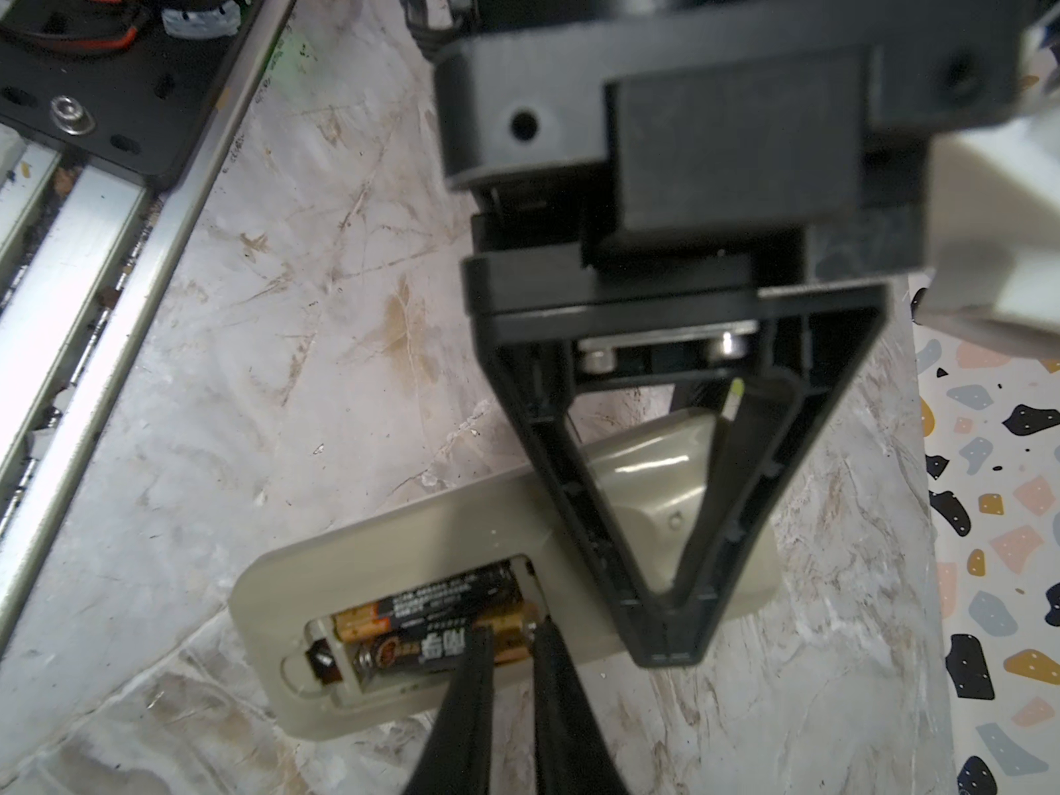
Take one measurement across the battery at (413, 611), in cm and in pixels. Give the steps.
Physical size ≈ 4.5 cm
Edge pixels: (337, 635), (515, 579)
Size in the image = sqrt((515 - 337)^2 + (635 - 579)^2) = 187 px
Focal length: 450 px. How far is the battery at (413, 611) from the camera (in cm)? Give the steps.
Distance from the camera = focal length * physical size / size in the image = 450 * 4.5 / 187 = 10.8 cm
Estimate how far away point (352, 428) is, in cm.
22.4
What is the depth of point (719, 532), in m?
0.088
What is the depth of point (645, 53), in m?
0.047
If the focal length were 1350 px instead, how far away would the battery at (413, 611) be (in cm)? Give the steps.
Distance from the camera = focal length * physical size / size in the image = 1350 * 4.5 / 187 = 32.5 cm
